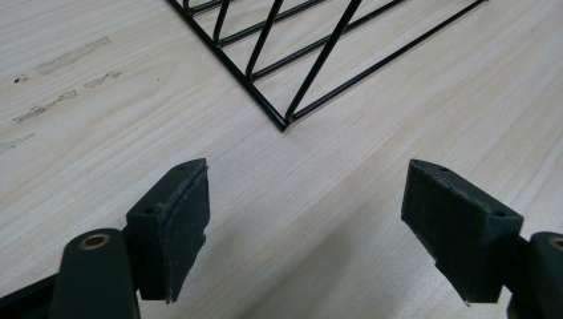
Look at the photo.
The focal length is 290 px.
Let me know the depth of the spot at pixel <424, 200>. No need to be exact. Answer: 87 mm
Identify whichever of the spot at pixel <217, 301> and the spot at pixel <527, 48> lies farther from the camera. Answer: the spot at pixel <527, 48>
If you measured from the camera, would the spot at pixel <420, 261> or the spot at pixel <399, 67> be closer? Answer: the spot at pixel <420, 261>
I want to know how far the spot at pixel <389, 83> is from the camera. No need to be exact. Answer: 163 mm
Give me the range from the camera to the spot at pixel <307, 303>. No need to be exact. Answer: 110 mm
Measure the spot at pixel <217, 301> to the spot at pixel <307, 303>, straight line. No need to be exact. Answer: 34 mm
